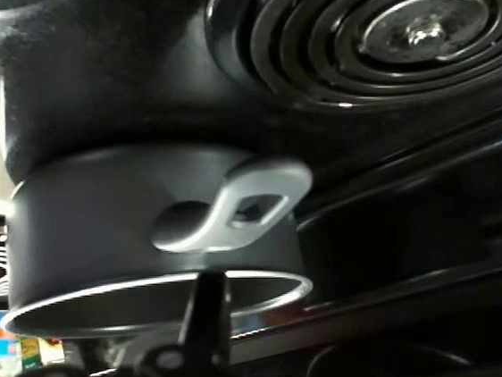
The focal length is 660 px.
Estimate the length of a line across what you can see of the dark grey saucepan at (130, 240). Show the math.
Actual size ≈ 16.6 cm
Edge pixels: (7, 243), (296, 236)
Apparent size = √((296 - 7)² + (243 - 236)²) = 289 px
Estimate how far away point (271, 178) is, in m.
0.208
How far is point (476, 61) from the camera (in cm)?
31.3
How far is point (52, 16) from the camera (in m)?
0.252
